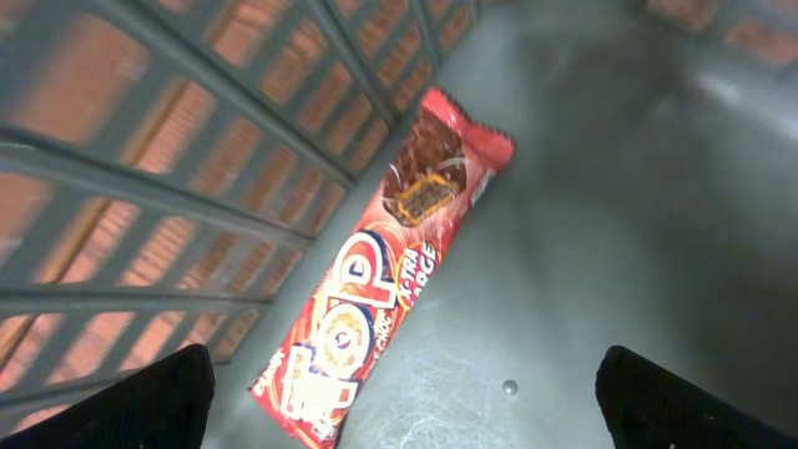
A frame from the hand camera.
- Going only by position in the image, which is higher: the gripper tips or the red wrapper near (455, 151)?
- the red wrapper near (455, 151)
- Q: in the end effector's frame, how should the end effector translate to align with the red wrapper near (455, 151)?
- right by 26 mm / up by 19 mm
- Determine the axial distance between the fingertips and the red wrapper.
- around 116 mm
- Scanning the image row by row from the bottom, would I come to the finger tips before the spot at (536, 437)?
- no
